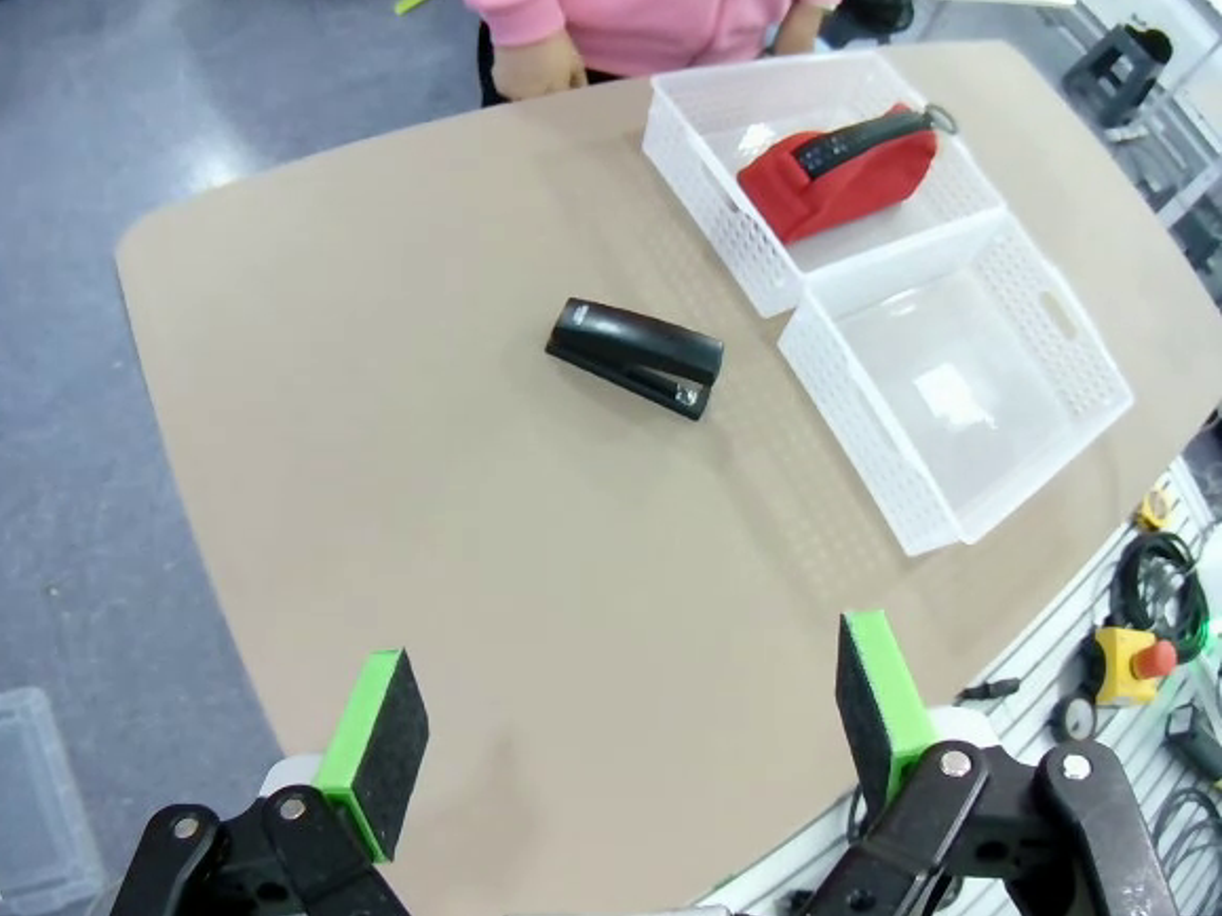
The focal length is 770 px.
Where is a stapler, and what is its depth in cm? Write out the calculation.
Position in the image: (636, 357)
Endpoints: (557, 321), (714, 383)
Span in the image = sqrt((714 - 557)^2 + (383 - 321)^2) = 169 px
Real span ≈ 11.2 cm
Distance from the camera = focal length * real span / span in the image = 770 * 11.2 / 169 = 51.0 cm
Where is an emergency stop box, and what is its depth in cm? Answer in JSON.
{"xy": [1132, 661], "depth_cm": 60.7}
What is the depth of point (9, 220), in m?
1.525
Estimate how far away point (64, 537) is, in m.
1.274
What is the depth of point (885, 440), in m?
0.488
